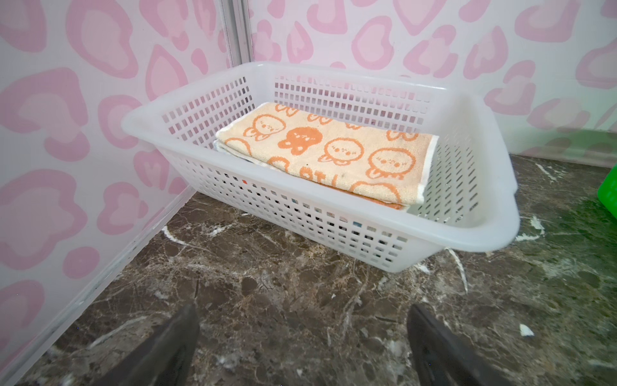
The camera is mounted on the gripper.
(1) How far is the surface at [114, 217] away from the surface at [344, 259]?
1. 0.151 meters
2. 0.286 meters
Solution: 2
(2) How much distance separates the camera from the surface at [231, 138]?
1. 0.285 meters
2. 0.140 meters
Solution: 1
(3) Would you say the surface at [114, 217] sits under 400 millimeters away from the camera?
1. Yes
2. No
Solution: 1
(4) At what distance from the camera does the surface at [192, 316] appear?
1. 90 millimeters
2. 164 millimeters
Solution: 1
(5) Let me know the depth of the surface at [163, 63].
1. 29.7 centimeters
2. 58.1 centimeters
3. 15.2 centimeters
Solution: 1
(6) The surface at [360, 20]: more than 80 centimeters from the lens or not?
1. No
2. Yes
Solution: 1
